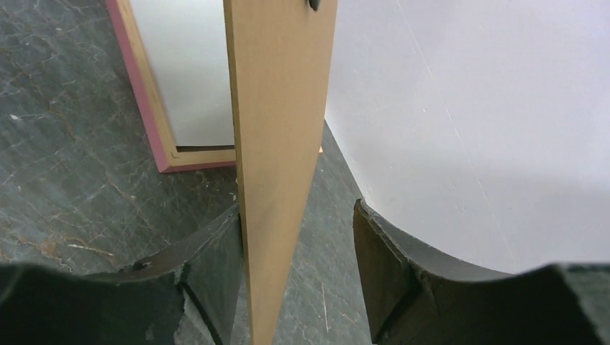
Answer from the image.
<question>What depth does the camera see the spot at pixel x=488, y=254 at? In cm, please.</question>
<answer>It's about 67.4 cm away.</answer>
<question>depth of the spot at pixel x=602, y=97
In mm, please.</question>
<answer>That's 525 mm.</answer>
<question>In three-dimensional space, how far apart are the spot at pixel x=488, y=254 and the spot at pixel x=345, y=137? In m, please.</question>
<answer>Best guess: 0.407 m.</answer>
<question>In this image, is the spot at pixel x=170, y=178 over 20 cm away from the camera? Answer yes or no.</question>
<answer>yes</answer>
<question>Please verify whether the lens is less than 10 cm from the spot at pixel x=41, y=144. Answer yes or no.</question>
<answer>no</answer>
